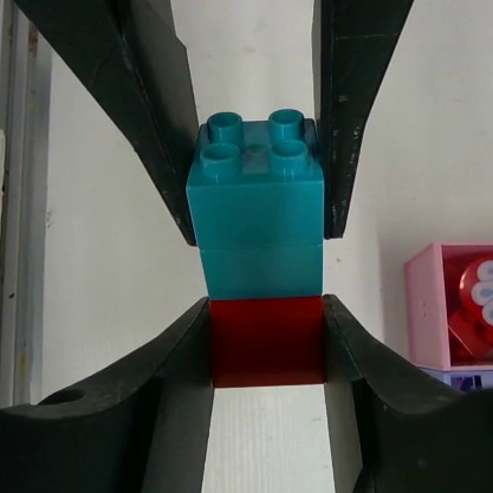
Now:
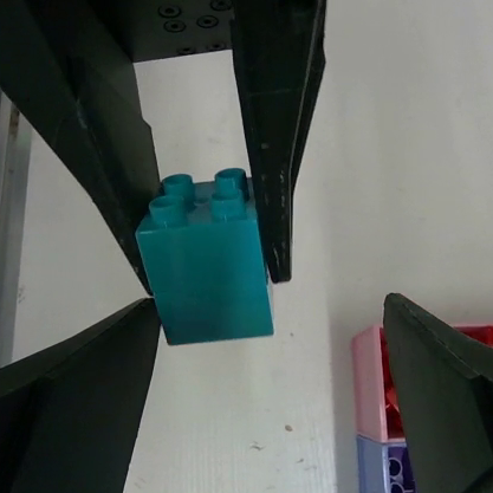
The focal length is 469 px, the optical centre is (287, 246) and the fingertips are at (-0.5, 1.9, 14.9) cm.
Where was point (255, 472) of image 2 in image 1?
[301, 404]
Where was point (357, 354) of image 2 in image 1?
[411, 279]
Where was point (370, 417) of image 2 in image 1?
[427, 346]
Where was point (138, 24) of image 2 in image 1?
out of view
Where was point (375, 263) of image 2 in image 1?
[430, 181]
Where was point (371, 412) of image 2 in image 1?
[429, 339]
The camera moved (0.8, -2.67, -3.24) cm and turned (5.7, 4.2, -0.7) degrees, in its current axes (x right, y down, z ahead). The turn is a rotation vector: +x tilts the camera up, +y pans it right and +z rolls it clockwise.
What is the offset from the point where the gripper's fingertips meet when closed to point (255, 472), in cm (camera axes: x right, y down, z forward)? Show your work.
Same point in image 1: (301, 404)
Lens distortion: small, but the parallax is too slight for a reliable depth
Depth: about 34.2 cm
Right of the camera = (x - centre x) * depth / focal length = (255 - 287) * 34.2 / 469 = -2.3 cm
Down from the camera = (y - centre y) * depth / focal length = (472 - 246) * 34.2 / 469 = 16.5 cm
From the fingertips = (right, down, depth) - fingertips = (-2.3, 16.5, 34.2) - (-0.5, 1.9, 14.9) = (-1.8, 14.6, 19.3) cm
Between the fingers? no
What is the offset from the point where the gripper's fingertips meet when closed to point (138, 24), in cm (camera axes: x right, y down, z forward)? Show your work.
Same point in image 1: out of view, so can't triangulate
Depth: about 13.4 cm
Right of the camera = (x - centre x) * depth / focal length = (138 - 287) * 13.4 / 469 = -4.3 cm
Down from the camera = (y - centre y) * depth / focal length = (24 - 246) * 13.4 / 469 = -6.3 cm
From the fingertips = (right, down, depth) - fingertips = (-4.3, -6.3, 13.4) - (-0.5, 1.9, 14.9) = (-3.8, -8.2, -1.5) cm
Between the fingers? no
